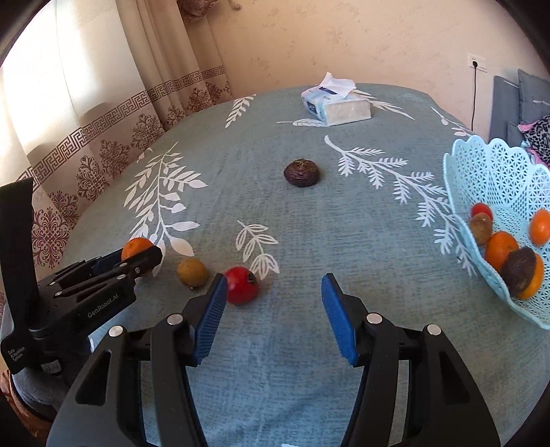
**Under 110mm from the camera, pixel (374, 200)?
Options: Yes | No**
No

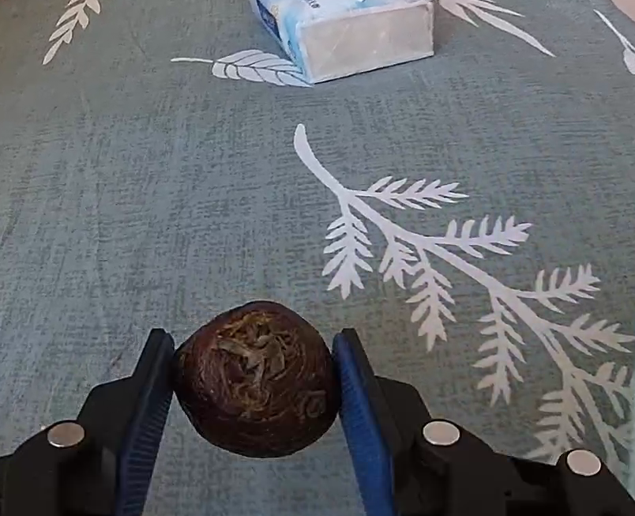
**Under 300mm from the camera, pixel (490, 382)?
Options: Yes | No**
Yes

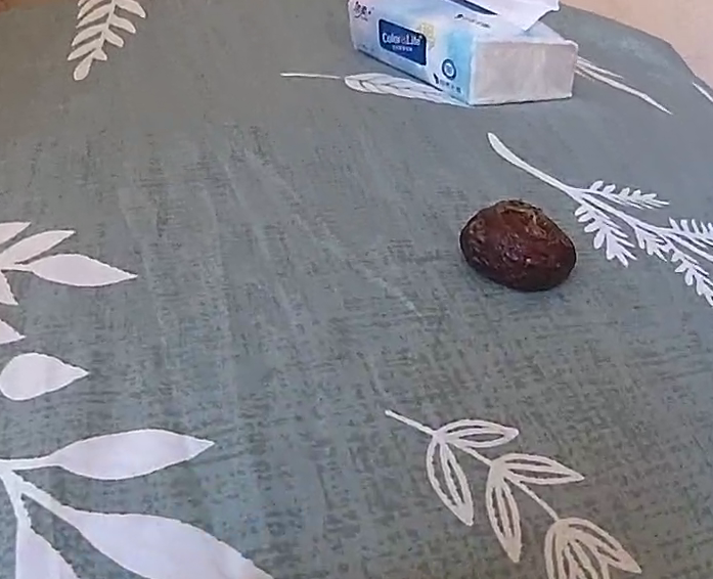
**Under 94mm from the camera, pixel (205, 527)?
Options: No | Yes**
No

